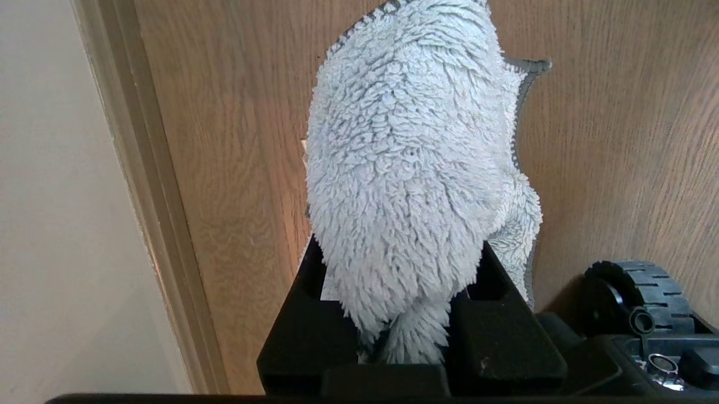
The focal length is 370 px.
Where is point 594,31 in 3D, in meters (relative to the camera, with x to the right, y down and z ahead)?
(0.266, -0.198, 0.408)

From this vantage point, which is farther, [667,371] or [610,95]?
[610,95]

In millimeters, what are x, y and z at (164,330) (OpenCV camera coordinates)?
(-257, 164, 487)

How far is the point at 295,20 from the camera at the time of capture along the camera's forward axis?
0.41 m

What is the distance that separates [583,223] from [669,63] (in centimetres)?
21.3

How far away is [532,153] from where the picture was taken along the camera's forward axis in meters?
0.47

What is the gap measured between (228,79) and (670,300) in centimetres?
57.8

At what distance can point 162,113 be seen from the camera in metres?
0.45

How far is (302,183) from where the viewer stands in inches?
19.42

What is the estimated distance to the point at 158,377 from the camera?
47.4cm

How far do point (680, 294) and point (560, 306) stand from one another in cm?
16.5

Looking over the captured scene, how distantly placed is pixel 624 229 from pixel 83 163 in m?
0.66

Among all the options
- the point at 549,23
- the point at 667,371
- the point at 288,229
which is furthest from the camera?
the point at 288,229

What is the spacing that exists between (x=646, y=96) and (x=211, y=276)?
2.057ft

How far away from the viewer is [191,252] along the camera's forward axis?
1.727 feet

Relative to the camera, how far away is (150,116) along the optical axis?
1.412 feet

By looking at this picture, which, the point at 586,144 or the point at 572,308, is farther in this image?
the point at 572,308

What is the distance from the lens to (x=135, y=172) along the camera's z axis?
0.41 m

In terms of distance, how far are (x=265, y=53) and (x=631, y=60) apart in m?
0.42

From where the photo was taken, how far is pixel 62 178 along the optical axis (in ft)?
1.07

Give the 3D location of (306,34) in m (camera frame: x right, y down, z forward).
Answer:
(-0.058, -0.197, 0.416)

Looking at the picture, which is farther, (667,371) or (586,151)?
(586,151)

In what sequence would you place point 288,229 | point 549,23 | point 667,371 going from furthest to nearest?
point 288,229
point 549,23
point 667,371
